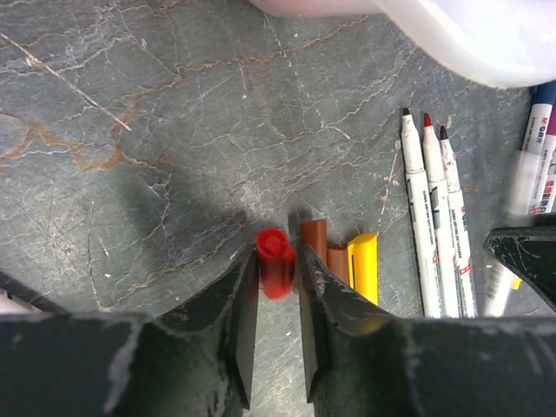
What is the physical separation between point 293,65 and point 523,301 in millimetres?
229

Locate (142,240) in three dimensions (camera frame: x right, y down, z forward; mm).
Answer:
(-56, 13, 134)

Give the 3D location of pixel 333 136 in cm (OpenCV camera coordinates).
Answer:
(2.3, -3.3, 15.9)

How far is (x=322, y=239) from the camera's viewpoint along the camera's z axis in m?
0.153

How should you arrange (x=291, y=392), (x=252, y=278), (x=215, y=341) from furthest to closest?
1. (x=291, y=392)
2. (x=252, y=278)
3. (x=215, y=341)

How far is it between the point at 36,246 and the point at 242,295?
83 millimetres

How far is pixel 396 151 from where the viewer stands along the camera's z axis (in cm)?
17.4

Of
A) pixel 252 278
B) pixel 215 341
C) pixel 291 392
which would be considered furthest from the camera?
pixel 291 392

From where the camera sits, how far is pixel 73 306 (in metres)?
0.128

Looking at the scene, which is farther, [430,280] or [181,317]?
[430,280]

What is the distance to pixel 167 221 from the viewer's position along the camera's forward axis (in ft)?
0.448

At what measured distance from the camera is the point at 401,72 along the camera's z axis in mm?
167

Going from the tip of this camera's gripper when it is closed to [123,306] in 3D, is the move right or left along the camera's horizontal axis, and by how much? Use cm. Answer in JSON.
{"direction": "left", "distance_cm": 6.2}

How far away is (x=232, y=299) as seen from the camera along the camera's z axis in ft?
0.286

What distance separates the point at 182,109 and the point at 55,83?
0.043 m

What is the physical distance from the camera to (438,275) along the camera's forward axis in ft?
0.619

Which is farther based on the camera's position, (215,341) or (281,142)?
(281,142)

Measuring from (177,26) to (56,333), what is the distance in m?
0.124

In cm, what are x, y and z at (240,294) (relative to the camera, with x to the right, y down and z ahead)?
(-1.2, 2.3, 9.2)

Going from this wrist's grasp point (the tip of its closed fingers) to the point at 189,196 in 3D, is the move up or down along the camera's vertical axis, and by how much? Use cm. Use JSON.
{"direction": "up", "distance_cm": 2.4}

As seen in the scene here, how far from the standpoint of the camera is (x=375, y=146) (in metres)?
0.169

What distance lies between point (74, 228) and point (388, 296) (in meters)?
0.156

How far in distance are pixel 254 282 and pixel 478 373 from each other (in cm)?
11.0

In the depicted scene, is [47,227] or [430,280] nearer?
[47,227]

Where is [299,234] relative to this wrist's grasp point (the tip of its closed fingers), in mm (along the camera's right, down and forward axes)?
(10, -7, 11)

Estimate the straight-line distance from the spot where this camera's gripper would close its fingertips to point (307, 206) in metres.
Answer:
0.026

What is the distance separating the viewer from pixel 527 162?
0.204 metres
